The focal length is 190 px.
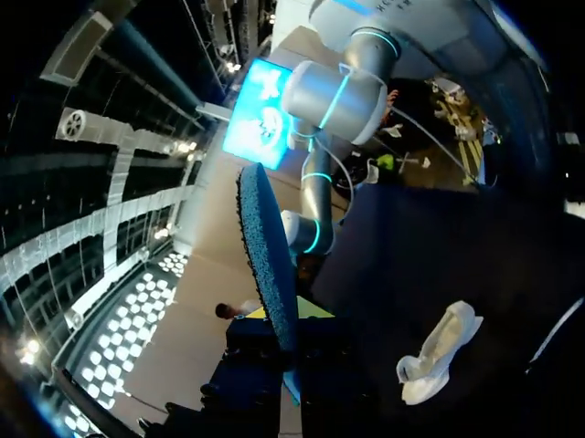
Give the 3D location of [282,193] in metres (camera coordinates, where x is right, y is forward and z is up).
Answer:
(-0.102, 2.364, 0.364)

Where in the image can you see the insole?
[270,265]

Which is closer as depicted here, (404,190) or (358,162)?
(404,190)

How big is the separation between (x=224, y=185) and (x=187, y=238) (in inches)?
216.82

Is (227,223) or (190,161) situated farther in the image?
(190,161)

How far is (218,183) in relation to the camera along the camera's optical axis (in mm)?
2287

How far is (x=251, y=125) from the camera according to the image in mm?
1655

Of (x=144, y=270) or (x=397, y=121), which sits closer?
(x=397, y=121)

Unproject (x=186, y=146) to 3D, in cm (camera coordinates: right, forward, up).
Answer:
(-358.8, 553.0, 263.1)

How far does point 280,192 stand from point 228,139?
0.90 metres

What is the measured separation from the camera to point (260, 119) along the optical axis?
161.3cm

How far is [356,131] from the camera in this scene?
0.30m

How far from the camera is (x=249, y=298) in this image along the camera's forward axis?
8.624ft

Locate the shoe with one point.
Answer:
(439,350)

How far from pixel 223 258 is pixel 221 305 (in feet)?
2.54

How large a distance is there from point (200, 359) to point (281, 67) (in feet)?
9.60

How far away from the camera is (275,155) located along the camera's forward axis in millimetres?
1928

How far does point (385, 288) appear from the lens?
59.6 centimetres

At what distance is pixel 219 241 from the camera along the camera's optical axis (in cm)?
259.6
